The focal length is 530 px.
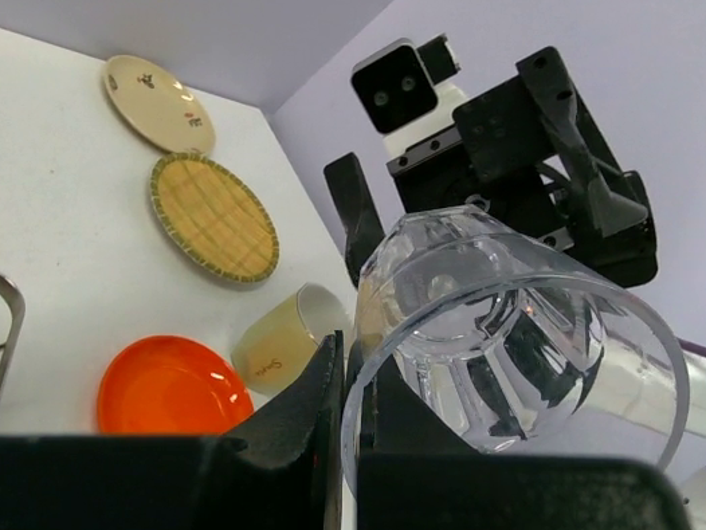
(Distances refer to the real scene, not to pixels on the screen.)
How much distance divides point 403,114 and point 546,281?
218 mm

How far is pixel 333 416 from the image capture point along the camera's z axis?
90 millimetres

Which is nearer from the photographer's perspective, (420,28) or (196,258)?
(196,258)

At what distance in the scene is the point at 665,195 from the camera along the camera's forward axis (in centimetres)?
67.4

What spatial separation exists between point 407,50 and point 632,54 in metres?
0.538

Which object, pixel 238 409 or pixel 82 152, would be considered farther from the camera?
pixel 82 152

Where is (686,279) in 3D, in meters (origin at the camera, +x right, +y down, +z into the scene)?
(0.441, 0.019, 0.668)

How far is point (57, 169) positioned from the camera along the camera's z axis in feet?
1.666

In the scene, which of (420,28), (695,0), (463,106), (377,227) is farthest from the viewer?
(420,28)

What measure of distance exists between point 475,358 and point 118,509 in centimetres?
16.1

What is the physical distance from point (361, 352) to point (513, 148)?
180 millimetres

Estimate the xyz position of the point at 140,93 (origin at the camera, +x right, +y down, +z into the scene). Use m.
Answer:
(-0.262, -0.211, 0.667)

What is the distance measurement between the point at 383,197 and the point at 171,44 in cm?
37.3

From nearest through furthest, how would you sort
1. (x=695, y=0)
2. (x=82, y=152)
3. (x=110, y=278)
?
(x=110, y=278) < (x=82, y=152) < (x=695, y=0)

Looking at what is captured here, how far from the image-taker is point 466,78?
787 mm

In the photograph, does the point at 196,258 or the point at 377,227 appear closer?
the point at 377,227

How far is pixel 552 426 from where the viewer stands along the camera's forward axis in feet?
0.536

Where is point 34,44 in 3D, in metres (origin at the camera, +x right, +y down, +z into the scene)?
(-0.335, -0.231, 0.575)

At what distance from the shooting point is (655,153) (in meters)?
0.676

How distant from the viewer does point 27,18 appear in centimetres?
56.3

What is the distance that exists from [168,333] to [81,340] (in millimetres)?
84

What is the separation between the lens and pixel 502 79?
762 millimetres

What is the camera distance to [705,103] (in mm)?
646
